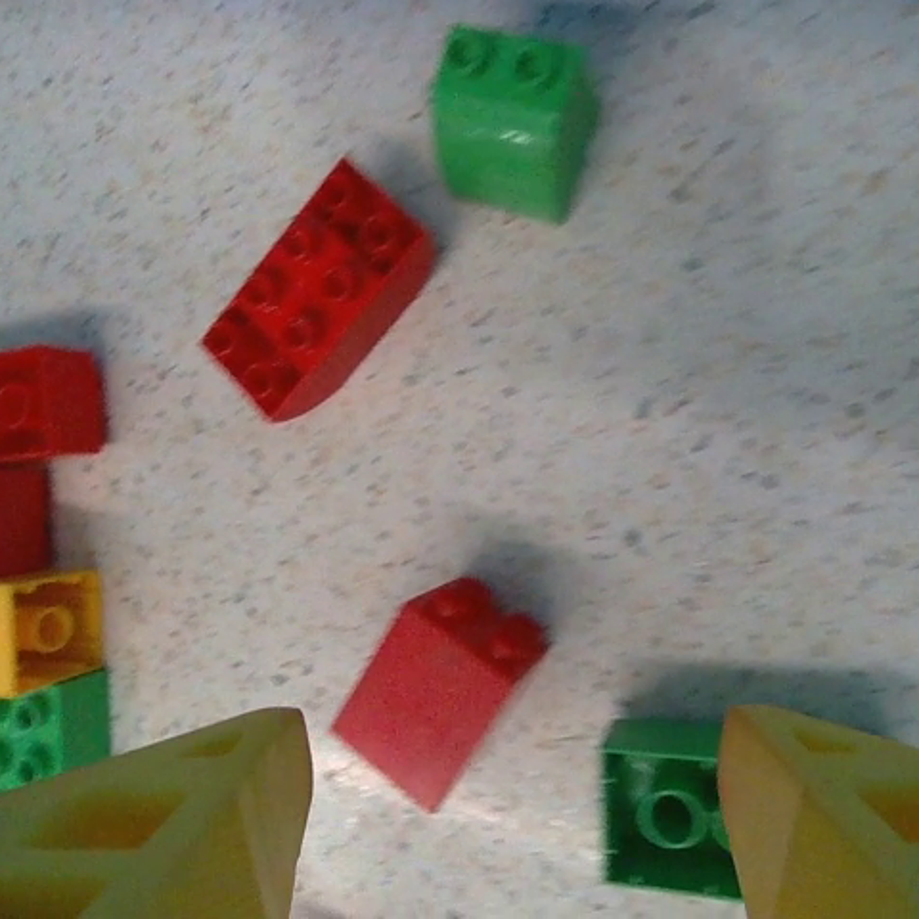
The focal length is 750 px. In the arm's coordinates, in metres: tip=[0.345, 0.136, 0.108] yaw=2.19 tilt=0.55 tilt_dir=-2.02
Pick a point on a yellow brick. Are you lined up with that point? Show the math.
Yellow brick: at (4, 640)
Spot straight below the gripper: (624, 613)
Gap right in the picture ≈ -0.168 m
Gap up in the picture ≈ -0.009 m
Picture right, in the arm's axes = (cos(yaw), sin(yaw)) = (cos(2.19), sin(2.19)) = (-0.580, 0.814)
Picture up, in the arm's axes = (-sin(yaw), cos(yaw)) = (-0.814, -0.580)
Move = gap right × picture right + gap up × picture up = -0.168 × (-0.580, 0.814) + (-0.009) × (-0.814, -0.580) = (0.105, -0.132) m
Target = tip + move = (0.345, 0.136) + (0.105, -0.132) = (0.450, 0.004) m
Distance to move = √(0.105² + (-0.132)²) = 0.169 m
Lined up (within 0.02 m)? 0.169 ≥ 0.02, so no
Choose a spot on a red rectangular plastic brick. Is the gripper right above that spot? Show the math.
Red rectangular plastic brick: at (349, 267)
Spot straight below the gripper: (624, 613)
Gap right in the picture ≈ -0.063 m
Gap up in the picture ≈ 0.087 m
Picture right, in the arm's axes = (cos(yaw), sin(yaw)) = (cos(2.19), sin(2.19)) = (-0.580, 0.814)
Picture up, in the arm's axes = (-sin(yaw), cos(yaw)) = (-0.814, -0.580)
Move = gap right × picture right + gap up × picture up = -0.063 × (-0.580, 0.814) + 0.087 × (-0.814, -0.580) = (-0.034, -0.102) m
Target = tip + move = (0.345, 0.136) + (-0.034, -0.102) = (0.311, 0.034) m
Distance to move = √((-0.034)² + (-0.102)²) = 0.108 m
Lined up (within 0.02 m)? 0.108 ≥ 0.02, so no
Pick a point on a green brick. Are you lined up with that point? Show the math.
Green brick: at (514, 100)
Spot straight below the gripper: (624, 613)
Gap right in the picture ≈ -0.017 m
Gap up in the picture ≈ 0.115 m
Picture right, in the arm's axes = (cos(yaw), sin(yaw)) = (cos(2.19), sin(2.19)) = (-0.580, 0.814)
Picture up, in the arm's axes = (-sin(yaw), cos(yaw)) = (-0.814, -0.580)
Move = gap right × picture right + gap up × picture up = -0.017 × (-0.580, 0.814) + 0.115 × (-0.814, -0.580) = (-0.084, -0.081) m
Target = tip + move = (0.345, 0.136) + (-0.084, -0.081) = (0.261, 0.055) m
Distance to move = √((-0.084)² + (-0.081)²) = 0.117 m
Lined up (within 0.02 m)? 0.117 ≥ 0.02, so no
